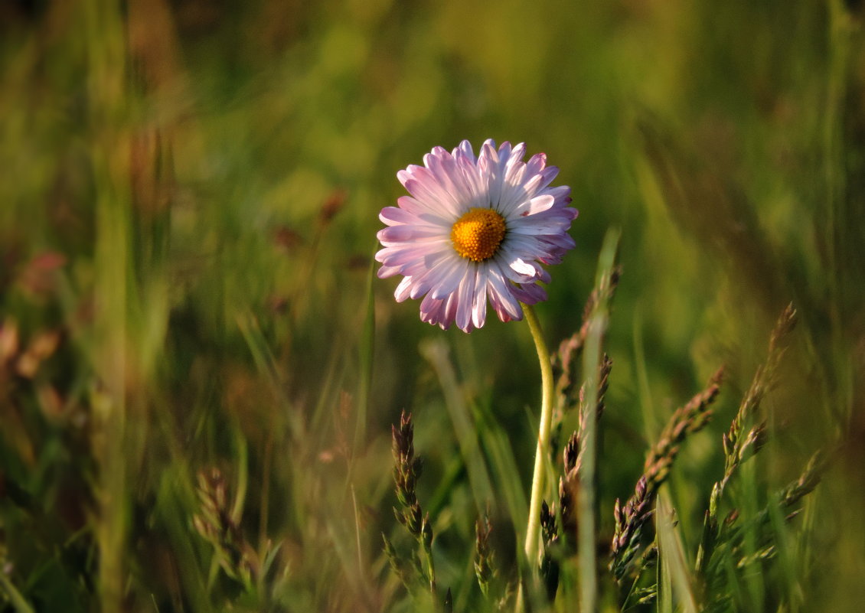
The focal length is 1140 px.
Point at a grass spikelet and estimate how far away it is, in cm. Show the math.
Pixel: (743, 434)
Edge pixels: (696, 568), (790, 304)
Span in pixels = sqrt((790 - 696)^2 + (568 - 304)^2) = 280 px
True span: about 3.5 cm
Depth = focal length * true span / span in pixels = 1140 * 3.5 / 280 = 14.2 cm
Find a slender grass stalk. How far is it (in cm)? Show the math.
Pixel: (590, 424)
Edge pixels: (582, 611), (608, 232)
Span in pixels = sqrt((608 - 582)^2 + (611 - 232)^2) = 380 px
True span: about 4.5 cm
Depth = focal length * true span / span in pixels = 1140 * 4.5 / 380 = 13.5 cm
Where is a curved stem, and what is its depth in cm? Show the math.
Pixel: (541, 441)
Edge pixels: (533, 312), (533, 574)
Span in pixels = 574 - 312 = 262 px
True span: about 3.4 cm
Depth = focal length * true span / span in pixels = 1140 * 3.4 / 262 = 14.8 cm
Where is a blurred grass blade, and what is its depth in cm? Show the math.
Pixel: (365, 360)
Edge pixels: (357, 452), (373, 259)
Span in pixels = sqrt((373 - 357)^2 + (452 - 259)^2) = 194 px
True span: about 2.6 cm
Depth = focal length * true span / span in pixels = 1140 * 2.6 / 194 = 15.3 cm
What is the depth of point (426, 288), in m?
0.151
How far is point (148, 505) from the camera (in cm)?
17.6
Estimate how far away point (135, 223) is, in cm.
16.6
